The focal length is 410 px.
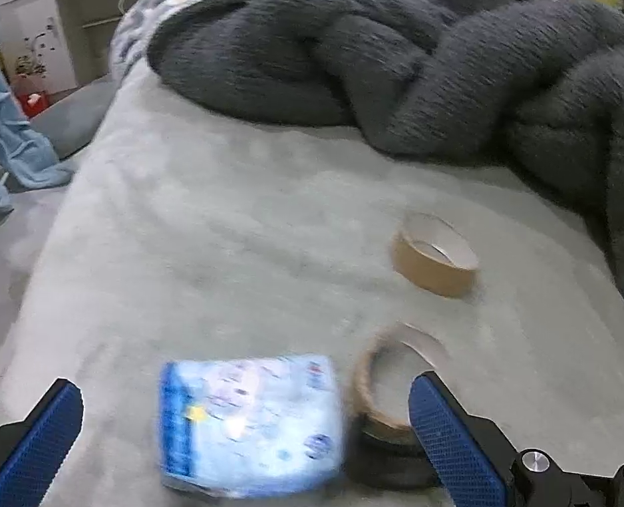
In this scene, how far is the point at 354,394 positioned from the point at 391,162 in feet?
0.670

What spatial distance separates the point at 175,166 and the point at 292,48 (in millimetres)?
136

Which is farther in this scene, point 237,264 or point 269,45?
point 269,45

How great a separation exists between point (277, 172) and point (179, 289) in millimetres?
125

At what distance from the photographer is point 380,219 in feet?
0.882

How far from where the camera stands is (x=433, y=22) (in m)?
0.329

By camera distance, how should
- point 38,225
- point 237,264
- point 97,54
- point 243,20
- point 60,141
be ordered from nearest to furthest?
point 237,264 < point 243,20 < point 38,225 < point 60,141 < point 97,54

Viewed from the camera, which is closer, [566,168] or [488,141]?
[566,168]

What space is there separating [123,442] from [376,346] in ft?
0.404

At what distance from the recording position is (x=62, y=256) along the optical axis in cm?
25.1

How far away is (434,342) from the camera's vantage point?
0.188m

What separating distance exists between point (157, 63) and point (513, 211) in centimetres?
38.8

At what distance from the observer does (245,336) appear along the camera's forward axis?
0.200m

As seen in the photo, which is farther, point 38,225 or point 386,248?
point 38,225

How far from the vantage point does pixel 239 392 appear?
160 millimetres

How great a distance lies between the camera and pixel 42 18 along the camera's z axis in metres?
1.094

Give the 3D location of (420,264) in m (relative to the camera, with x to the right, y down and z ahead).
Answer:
(0.059, 0.006, 0.218)

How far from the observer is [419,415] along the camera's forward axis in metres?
0.110

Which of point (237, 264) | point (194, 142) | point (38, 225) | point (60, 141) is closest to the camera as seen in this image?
point (237, 264)

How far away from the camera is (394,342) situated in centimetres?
19.6

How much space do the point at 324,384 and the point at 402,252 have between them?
94mm

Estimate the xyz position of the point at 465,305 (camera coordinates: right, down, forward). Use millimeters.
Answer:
(88, 28, 220)

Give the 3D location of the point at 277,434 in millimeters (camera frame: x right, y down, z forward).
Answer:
(-12, 72, 151)
